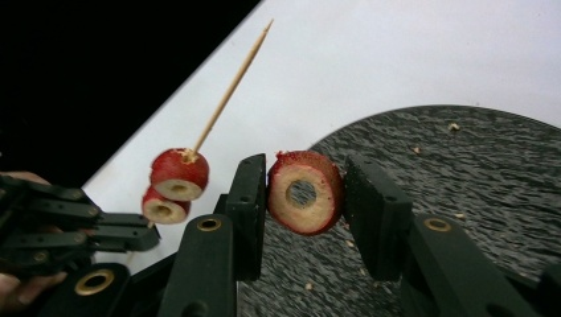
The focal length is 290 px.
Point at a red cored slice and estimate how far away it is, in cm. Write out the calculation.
Position in the image: (180, 165)
Edges: (151, 174), (208, 174)
Apparent size = 208 - 151 = 57 px
Real size ≈ 3.0 cm
Depth = focal length * real size / apparent size = 290 * 3.0 / 57 = 15.3 cm
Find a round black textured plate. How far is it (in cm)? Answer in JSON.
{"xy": [478, 176], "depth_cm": 16.1}
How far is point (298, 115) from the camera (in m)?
0.284
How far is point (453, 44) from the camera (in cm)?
23.5
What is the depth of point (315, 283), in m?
0.177
